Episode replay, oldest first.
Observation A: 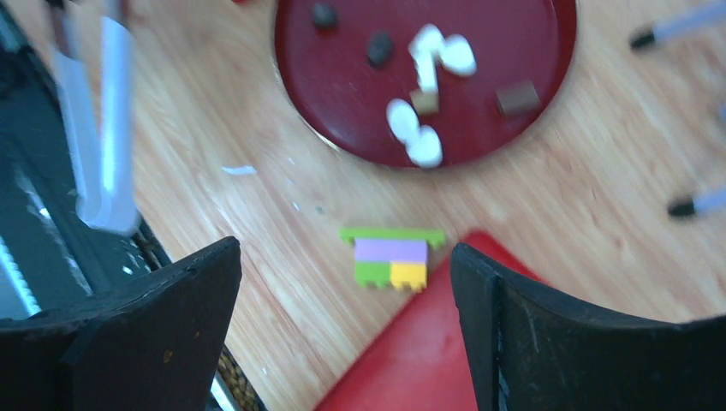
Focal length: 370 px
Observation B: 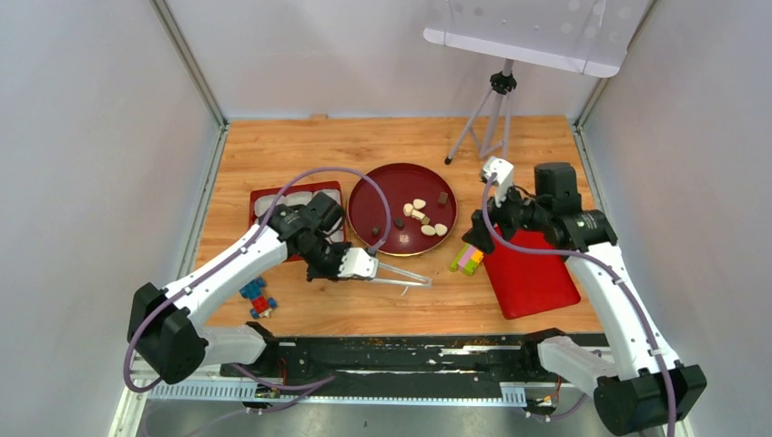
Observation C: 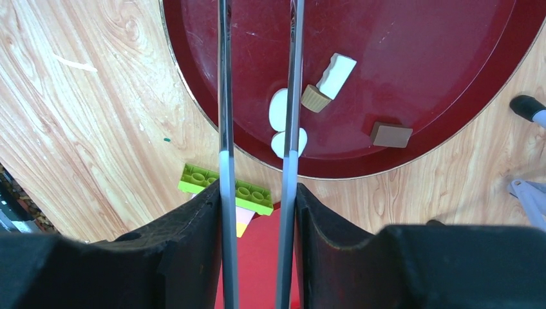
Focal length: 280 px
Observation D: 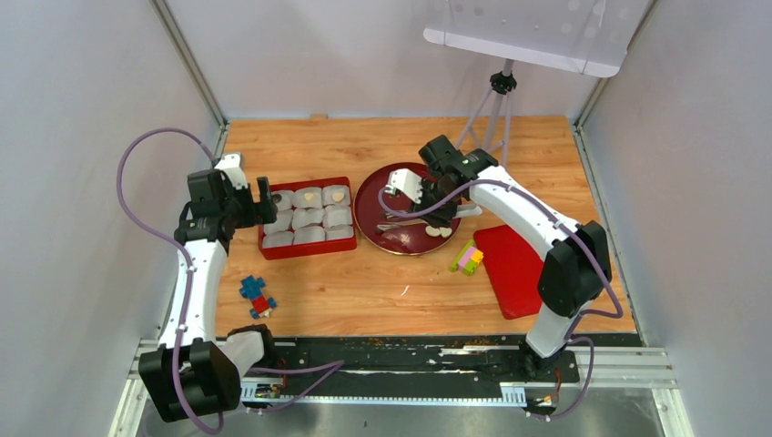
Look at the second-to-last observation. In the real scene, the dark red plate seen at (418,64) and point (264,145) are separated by 161 mm, point to point.
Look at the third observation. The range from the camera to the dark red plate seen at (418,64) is 253 mm.
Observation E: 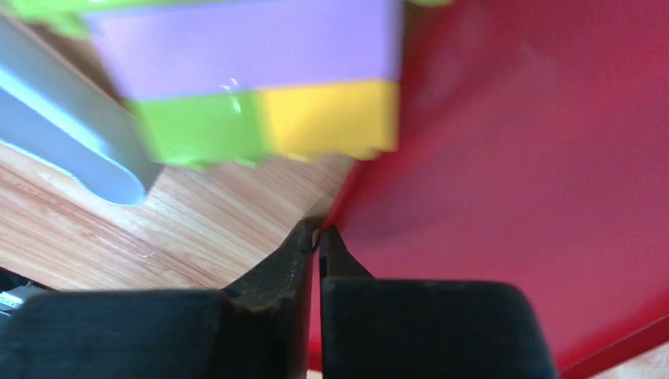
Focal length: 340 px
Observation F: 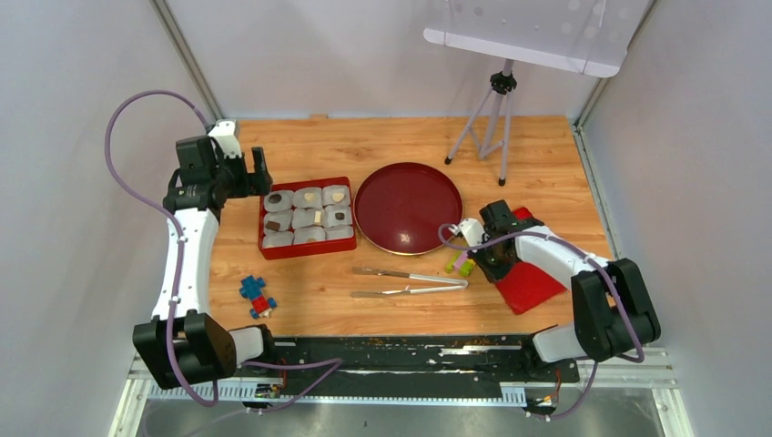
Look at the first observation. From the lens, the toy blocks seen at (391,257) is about 330 mm away.
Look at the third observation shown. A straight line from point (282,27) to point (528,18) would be 206 mm long.
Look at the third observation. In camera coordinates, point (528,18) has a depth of 230 mm.
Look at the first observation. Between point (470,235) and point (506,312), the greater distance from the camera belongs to point (470,235).
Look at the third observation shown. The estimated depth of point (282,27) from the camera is 225 mm.
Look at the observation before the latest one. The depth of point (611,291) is 178 mm.
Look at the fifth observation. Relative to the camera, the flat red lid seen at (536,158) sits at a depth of 129 mm.
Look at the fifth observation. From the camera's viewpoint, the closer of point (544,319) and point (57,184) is point (57,184).
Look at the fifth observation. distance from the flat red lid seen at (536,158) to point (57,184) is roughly 191 mm
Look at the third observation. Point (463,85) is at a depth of 268 mm.
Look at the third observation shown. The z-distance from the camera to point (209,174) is 282 mm.
